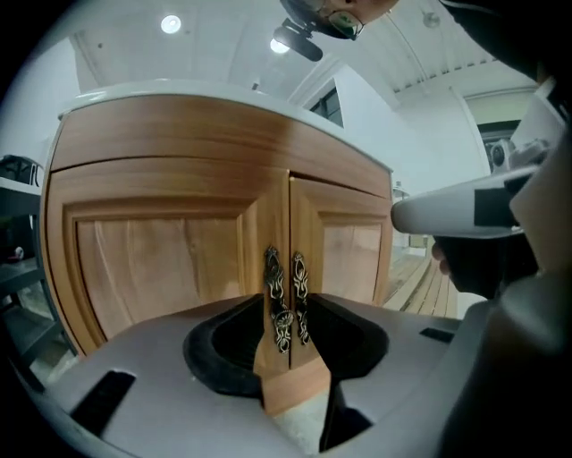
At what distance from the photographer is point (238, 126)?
0.103m

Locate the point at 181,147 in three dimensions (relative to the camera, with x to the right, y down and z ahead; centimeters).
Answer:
(-8.2, -6.3, 8.1)

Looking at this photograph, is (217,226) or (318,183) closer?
(217,226)

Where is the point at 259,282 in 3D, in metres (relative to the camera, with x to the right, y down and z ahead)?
(-0.023, 0.047, 0.108)

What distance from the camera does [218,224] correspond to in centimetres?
9.5

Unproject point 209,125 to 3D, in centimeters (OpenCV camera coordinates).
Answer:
(-7.5, -10.0, 10.3)

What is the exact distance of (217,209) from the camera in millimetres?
94

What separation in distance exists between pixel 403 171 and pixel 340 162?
2366 mm

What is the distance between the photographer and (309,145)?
0.147 m

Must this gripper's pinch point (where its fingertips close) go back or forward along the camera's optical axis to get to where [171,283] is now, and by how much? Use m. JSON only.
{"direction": "back", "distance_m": 0.030}

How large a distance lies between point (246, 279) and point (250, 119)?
0.485 ft

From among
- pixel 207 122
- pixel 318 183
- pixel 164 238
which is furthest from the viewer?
pixel 318 183

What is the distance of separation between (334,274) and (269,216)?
0.119m

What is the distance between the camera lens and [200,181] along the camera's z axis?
86mm

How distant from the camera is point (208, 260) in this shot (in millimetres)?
94

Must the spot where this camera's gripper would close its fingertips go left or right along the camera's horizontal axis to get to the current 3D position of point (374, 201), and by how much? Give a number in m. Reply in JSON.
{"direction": "right", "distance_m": 0.118}

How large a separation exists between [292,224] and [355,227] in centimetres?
8.6

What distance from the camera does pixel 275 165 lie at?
0.399ft

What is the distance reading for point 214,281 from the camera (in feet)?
0.314

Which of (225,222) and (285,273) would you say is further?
(285,273)

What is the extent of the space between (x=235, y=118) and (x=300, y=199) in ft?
0.339

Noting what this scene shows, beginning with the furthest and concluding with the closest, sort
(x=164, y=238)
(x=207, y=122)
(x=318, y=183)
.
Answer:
(x=318, y=183)
(x=207, y=122)
(x=164, y=238)

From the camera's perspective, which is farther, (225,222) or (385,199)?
(385,199)

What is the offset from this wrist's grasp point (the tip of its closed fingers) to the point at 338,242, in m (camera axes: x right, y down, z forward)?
(0.056, -0.034, 0.050)

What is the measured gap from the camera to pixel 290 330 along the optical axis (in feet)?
0.375

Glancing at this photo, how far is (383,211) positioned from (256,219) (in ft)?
0.658

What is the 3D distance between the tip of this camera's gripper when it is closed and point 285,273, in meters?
0.020
